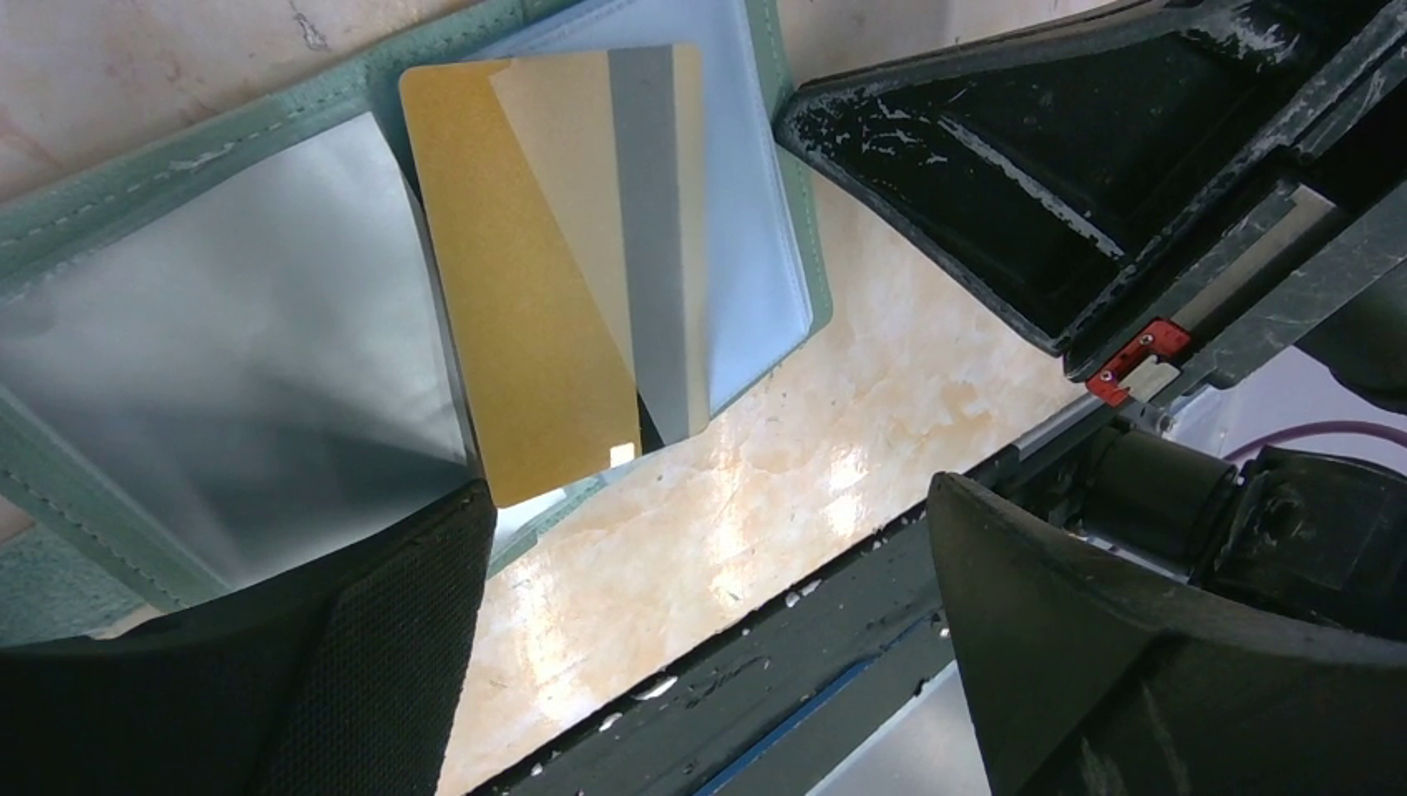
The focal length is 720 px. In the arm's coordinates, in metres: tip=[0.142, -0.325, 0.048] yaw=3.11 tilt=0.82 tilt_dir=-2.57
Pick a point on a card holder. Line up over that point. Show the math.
Card holder: pixel (216, 349)
Where the gripper would land: (649, 450)
Error right in the picture: about -0.073 m
Error up in the picture: about 0.040 m
Picture right, in the arm's axes = (cos(yaw), sin(yaw)) = (cos(3.11), sin(3.11)) = (-1.000, 0.032)
Picture up, in the arm's axes = (-sin(yaw), cos(yaw)) = (-0.032, -1.000)
Move = error right * picture right + error up * picture up = -0.073 * (-1.000, 0.032) + 0.040 * (-0.032, -1.000) = (0.072, -0.042) m
New position = tip + move = (0.142, -0.325) + (0.072, -0.042) = (0.214, -0.367) m
Distance to move = sqrt(0.072^2 + (-0.042)^2) = 0.083 m
Lined up before the move (within 0.02 m)? 0.083 >= 0.02, so no
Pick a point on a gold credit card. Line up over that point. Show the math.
Gold credit card: pixel (555, 267)
Where the gripper would land: (649, 450)
Error right in the picture: about -0.018 m
Error up in the picture: about 0.045 m
Picture right, in the arm's axes = (cos(yaw), sin(yaw)) = (cos(3.11), sin(3.11)) = (-1.000, 0.032)
Picture up, in the arm's axes = (-sin(yaw), cos(yaw)) = (-0.032, -1.000)
Move = error right * picture right + error up * picture up = -0.018 * (-1.000, 0.032) + 0.045 * (-0.032, -1.000) = (0.017, -0.046) m
New position = tip + move = (0.142, -0.325) + (0.017, -0.046) = (0.159, -0.371) m
Distance to move = sqrt(0.017^2 + (-0.046)^2) = 0.049 m
Lined up before the move (within 0.02 m)? 0.049 >= 0.02, so no
